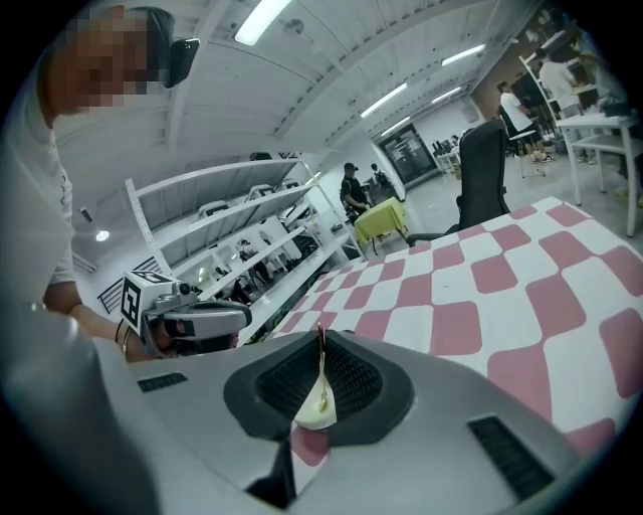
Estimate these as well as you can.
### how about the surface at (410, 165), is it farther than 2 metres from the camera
Yes.

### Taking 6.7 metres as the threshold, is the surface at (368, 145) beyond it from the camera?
No.

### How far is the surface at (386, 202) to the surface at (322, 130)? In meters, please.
2.74

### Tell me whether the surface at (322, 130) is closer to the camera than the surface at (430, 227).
No.

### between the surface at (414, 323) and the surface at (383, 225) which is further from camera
surface at (383, 225)

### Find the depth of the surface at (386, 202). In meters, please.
2.18

